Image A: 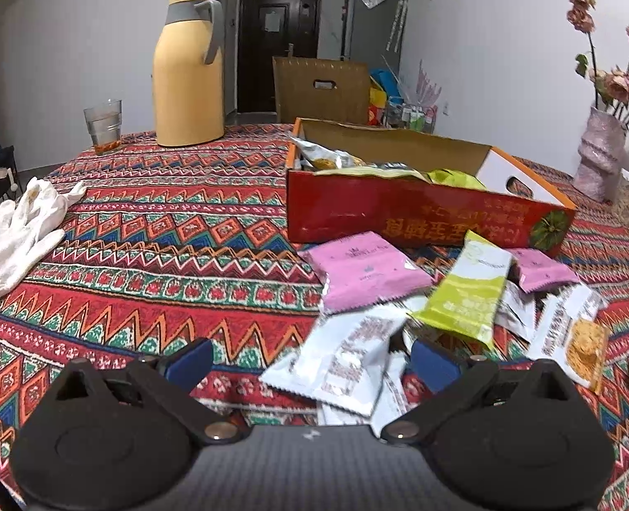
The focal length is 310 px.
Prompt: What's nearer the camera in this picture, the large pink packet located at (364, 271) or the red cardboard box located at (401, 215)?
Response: The large pink packet.

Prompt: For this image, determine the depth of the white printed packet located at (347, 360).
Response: 15.0 centimetres.

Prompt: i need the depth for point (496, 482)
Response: 3.7 centimetres.

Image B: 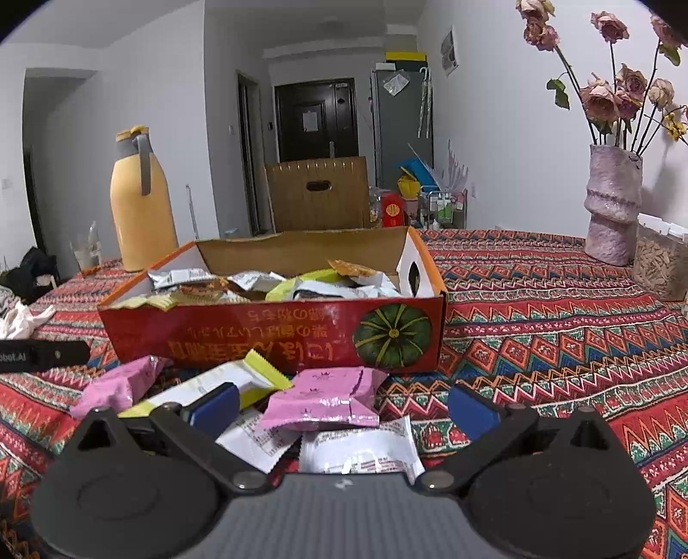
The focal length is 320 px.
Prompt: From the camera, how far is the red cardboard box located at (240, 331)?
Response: 24.0 centimetres.

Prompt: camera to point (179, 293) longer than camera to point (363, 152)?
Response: Nope.

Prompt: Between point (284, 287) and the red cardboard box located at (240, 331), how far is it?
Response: 8.4 centimetres.

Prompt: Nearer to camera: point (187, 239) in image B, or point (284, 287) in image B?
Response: Point (284, 287) in image B.

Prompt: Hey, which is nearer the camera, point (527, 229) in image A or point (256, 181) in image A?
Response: Point (527, 229) in image A.

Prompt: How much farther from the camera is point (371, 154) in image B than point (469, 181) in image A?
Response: 398.8 centimetres.

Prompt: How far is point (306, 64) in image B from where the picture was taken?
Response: 360.0 centimetres.

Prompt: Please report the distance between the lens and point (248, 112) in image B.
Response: 326.9 centimetres.

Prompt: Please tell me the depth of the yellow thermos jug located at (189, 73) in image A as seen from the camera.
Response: 44.8 centimetres.

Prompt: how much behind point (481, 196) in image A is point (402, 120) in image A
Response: 166.2 centimetres.

